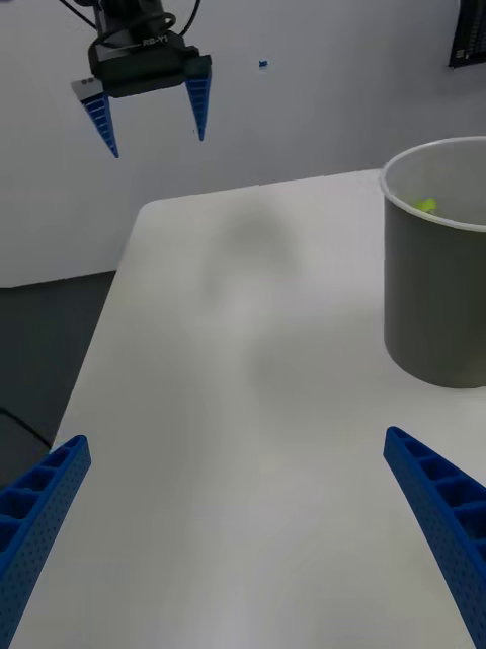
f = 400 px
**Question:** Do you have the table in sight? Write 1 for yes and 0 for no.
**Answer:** 1

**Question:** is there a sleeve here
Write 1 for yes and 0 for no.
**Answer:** 0

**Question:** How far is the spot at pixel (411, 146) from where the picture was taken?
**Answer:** 70.3 inches

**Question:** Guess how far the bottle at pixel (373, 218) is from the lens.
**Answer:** no bottle in this image

